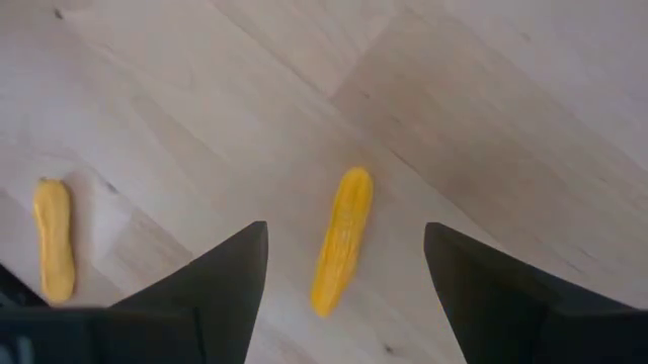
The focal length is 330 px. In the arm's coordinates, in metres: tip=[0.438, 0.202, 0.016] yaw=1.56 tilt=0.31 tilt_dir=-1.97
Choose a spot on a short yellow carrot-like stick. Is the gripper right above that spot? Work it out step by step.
Short yellow carrot-like stick: pixel (342, 243)
Going straight down, the gripper lands at: (357, 230)
Error right in the image ≈ -0.005 m
Error up in the image ≈ -0.005 m
Image right, in the arm's axes = (cos(yaw), sin(yaw)) = (cos(1.56), sin(1.56)) = (0.011, 1.000)
Image up, in the arm's axes = (-sin(yaw), cos(yaw)) = (-1.000, 0.011)
Move = error right × image right + error up × image up = -0.005 × (0.011, 1.000) + (-0.005) × (-1.000, 0.011) = (0.005, -0.005) m
New position = tip + move = (0.438, 0.202) + (0.005, -0.005) = (0.443, 0.197) m
Distance to move = √(0.005² + (-0.005)²) = 0.007 m
Lined up (within 0.02 m)? 0.007 < 0.02, so yes
